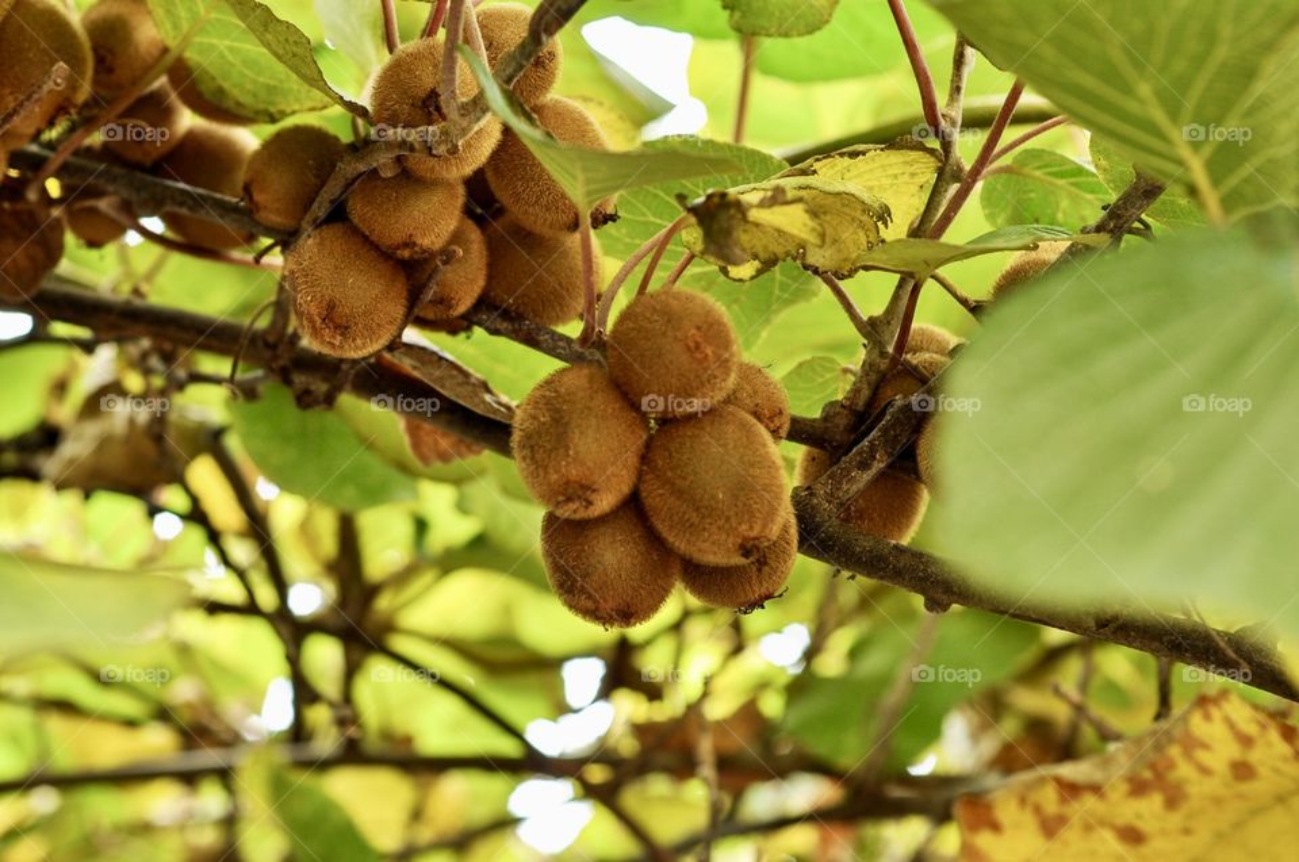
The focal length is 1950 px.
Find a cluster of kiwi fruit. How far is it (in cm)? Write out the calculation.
Position in the image: (659, 468)
Edge pixels: (648, 617), (662, 292)
Size in the image = sqrt((662 - 648)^2 + (617 - 292)^2) = 325 px
True size ≈ 11.7 cm
Distance = focal length * true size / size in the image = 1950 * 11.7 / 325 = 70.2 cm
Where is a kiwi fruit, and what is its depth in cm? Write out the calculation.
Position in the image: (715, 487)
Edge pixels: (692, 418), (739, 564)
Size in the image = sqrt((739 - 692)^2 + (564 - 418)^2) = 153 px
True size ≈ 5.5 cm
Distance = focal length * true size / size in the image = 1950 * 5.5 / 153 = 70.1 cm
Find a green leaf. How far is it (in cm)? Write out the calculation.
Position in the image: (589, 163)
Edge pixels: (462, 52), (738, 168)
Size in the image = sqrt((738 - 462)^2 + (168 - 52)^2) = 299 px
True size ≈ 9.8 cm
Distance = focal length * true size / size in the image = 1950 * 9.8 / 299 = 63.9 cm
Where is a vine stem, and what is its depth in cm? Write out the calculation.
Position in the image: (978, 163)
Edge pixels: (935, 238), (1023, 83)
Size in the image = sqrt((1023 - 935)^2 + (238 - 83)^2) = 178 px
True size ≈ 6.9 cm
Distance = focal length * true size / size in the image = 1950 * 6.9 / 178 = 75.6 cm
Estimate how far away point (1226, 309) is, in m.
0.533
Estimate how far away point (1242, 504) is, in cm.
49.0
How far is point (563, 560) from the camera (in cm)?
70.9
